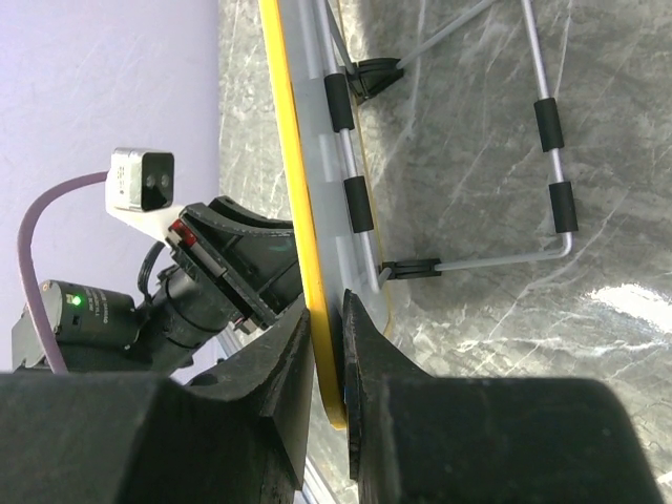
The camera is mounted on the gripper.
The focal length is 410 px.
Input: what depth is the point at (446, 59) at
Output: Around 26.9 centimeters.
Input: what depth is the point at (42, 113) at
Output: Around 58.6 centimeters.
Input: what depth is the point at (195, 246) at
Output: Around 27.6 centimeters.
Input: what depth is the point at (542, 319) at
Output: Around 23.7 centimeters.
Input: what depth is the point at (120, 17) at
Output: Around 58.8 centimeters.
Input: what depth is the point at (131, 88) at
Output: Around 62.9 centimeters.
